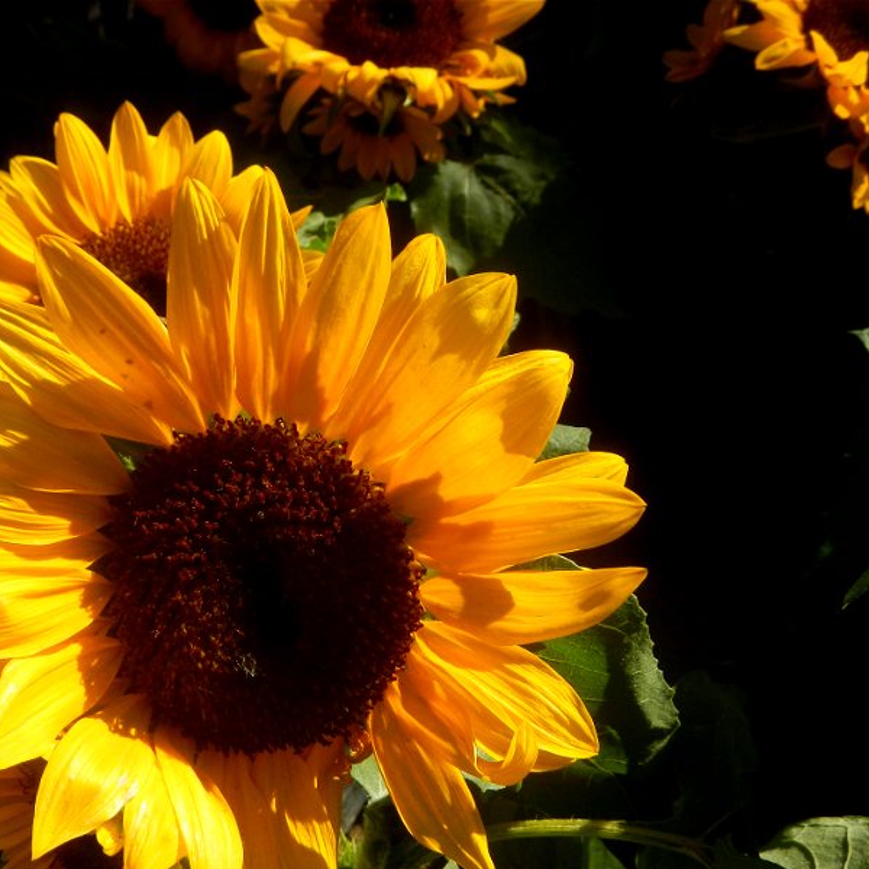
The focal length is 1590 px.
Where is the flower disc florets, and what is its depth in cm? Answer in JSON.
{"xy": [258, 587], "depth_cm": 31.3}
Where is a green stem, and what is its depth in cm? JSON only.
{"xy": [594, 830], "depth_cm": 35.5}
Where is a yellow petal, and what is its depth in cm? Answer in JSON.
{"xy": [262, 297], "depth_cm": 29.1}
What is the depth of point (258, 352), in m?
0.298
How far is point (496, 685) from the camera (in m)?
0.294
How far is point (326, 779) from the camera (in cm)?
30.8
